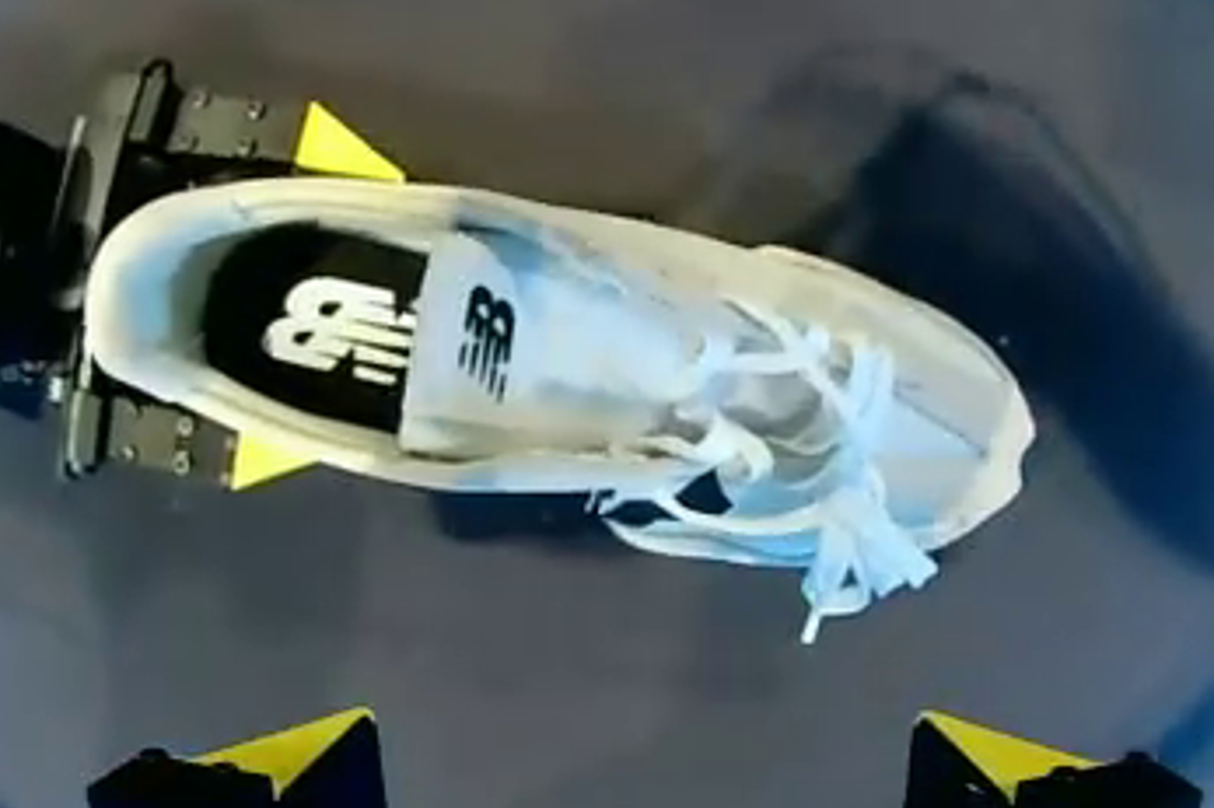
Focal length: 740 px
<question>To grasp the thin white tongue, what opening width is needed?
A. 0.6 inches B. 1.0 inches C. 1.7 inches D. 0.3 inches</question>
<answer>C</answer>
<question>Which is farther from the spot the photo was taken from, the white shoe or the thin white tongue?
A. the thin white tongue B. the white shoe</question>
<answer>B</answer>
